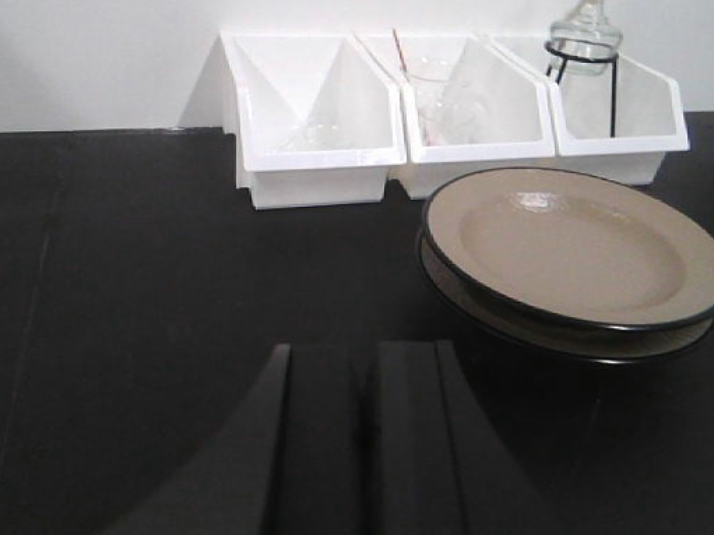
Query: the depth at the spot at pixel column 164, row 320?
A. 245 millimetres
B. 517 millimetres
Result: B
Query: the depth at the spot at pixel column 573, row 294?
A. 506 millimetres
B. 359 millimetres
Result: A
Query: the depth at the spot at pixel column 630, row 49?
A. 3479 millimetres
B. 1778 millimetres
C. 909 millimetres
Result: C
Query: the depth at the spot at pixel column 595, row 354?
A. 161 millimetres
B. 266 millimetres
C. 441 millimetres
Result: C
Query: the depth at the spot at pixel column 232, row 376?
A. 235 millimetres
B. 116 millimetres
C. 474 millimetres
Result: C
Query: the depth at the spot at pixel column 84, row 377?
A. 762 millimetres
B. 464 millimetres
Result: B
